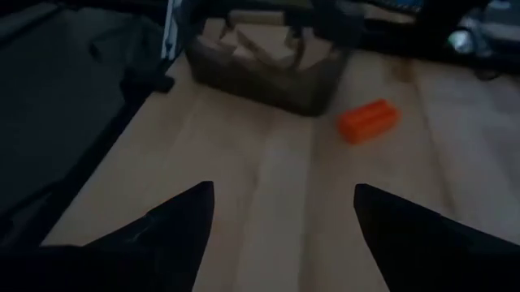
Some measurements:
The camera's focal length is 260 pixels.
Compute the real length of the small orange block @ [367, 121]. 6.9 centimetres.
Depth to the wooden block @ [240, 16], please. 35.6 centimetres.
What's the minimum gripper opening that fits around the small orange block @ [367, 121]? 3.6 centimetres.
How far does the wooden block @ [240, 16] sit from the small orange block @ [367, 121]? 21.9 centimetres.
